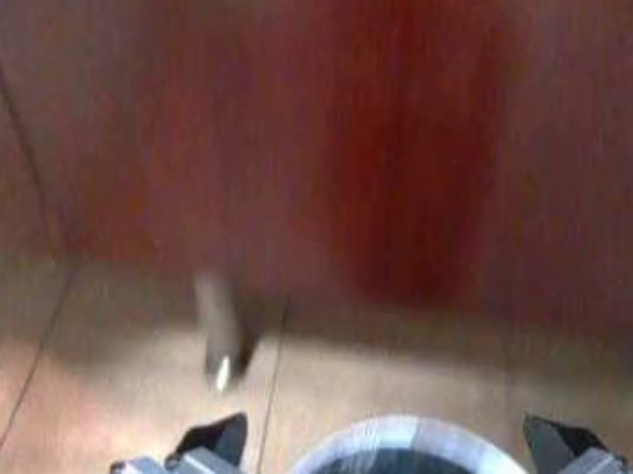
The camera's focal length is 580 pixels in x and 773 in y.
Between the surface at (617, 250) and the surface at (353, 414), the one closer to the camera is the surface at (617, 250).
The depth of the surface at (289, 236) is 54 cm.
The camera depth at the surface at (287, 435) is 72 cm.
The surface at (263, 159) is at a depth of 49 cm.
From the viewpoint of this photo, the surface at (52, 180) is 54 cm away.
